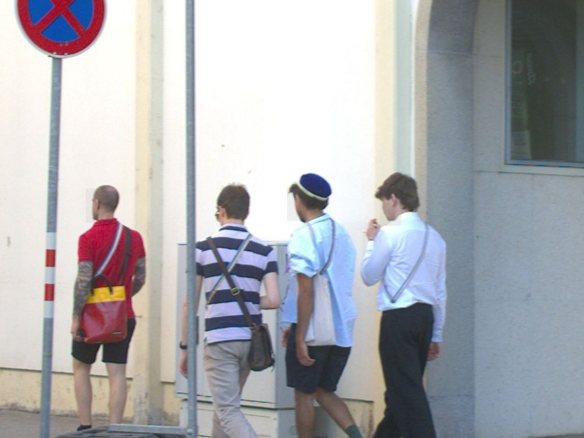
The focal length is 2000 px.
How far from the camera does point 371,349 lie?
453 inches

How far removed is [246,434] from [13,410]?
18.2 ft

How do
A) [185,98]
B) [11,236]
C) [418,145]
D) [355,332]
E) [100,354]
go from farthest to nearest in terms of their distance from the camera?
1. [11,236]
2. [185,98]
3. [100,354]
4. [418,145]
5. [355,332]

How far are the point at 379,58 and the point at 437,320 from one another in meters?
2.11

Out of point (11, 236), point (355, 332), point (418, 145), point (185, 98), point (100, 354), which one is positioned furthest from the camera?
point (11, 236)

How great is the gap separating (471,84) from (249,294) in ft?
7.60

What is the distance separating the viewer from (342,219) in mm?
11545

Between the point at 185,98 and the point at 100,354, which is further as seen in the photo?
the point at 185,98

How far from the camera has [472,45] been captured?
12675 mm

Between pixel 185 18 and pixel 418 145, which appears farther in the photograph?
pixel 185 18

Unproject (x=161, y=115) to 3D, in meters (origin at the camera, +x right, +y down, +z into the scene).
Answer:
(-0.97, -0.77, 14.91)

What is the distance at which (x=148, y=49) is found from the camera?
1518 cm

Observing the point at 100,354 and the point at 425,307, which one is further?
the point at 100,354

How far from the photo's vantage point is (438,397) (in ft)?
38.3

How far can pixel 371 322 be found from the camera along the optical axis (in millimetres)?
11507

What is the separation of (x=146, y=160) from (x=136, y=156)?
0.34 feet

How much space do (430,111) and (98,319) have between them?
274 centimetres

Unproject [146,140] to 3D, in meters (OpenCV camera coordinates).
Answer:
(-1.12, -0.60, 15.32)

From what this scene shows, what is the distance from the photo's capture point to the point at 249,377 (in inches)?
444

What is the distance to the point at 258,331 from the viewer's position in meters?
11.3

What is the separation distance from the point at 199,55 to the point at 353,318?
3.86 metres

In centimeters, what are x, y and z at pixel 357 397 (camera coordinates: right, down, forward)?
(38, 103, 1163)

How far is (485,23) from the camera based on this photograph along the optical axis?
12.7 meters
